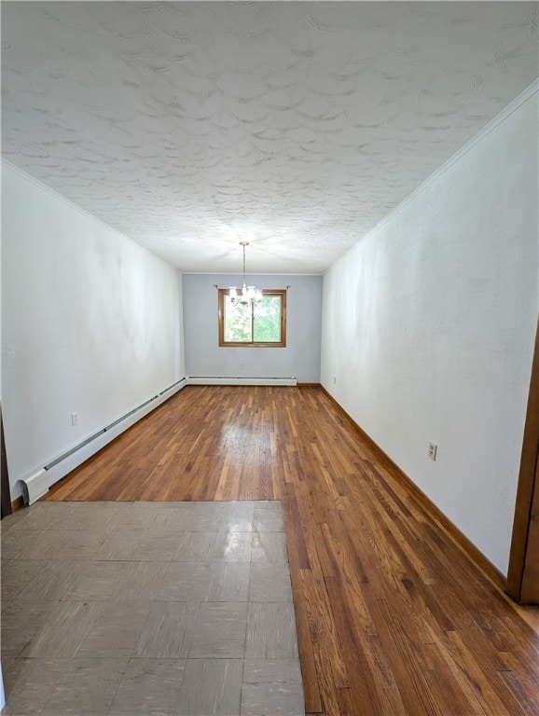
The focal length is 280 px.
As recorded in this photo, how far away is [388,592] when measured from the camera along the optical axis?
1.44 meters

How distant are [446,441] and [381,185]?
6.61ft

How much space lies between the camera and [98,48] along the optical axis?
114 cm

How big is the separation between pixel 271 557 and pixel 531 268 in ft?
6.72

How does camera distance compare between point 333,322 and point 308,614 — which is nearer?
point 308,614

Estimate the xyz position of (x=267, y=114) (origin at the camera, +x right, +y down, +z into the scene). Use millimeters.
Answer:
(-12, -1294, 1480)

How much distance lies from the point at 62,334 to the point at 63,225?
100 centimetres

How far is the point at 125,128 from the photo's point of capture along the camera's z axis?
1604 millimetres

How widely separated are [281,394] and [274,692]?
15.2ft

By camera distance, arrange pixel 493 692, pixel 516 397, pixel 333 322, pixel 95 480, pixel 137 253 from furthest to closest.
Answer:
1. pixel 333 322
2. pixel 137 253
3. pixel 95 480
4. pixel 516 397
5. pixel 493 692

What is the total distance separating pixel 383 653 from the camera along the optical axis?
1171 millimetres

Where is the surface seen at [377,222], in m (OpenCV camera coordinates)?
(1.18, -1.49, 3.06)

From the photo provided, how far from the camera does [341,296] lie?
4.60 meters

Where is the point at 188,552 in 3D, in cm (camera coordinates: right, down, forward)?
(-49, 117, 168)

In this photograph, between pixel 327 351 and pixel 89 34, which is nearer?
pixel 89 34

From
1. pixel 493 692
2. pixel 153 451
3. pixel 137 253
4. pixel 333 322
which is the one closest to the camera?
pixel 493 692

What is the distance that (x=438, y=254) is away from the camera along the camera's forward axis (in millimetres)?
2035

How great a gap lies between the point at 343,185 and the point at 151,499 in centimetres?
294

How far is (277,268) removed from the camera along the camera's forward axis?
552 cm

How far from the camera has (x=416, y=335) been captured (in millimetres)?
2322

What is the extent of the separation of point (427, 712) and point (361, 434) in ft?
8.48

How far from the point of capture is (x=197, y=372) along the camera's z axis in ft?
21.0
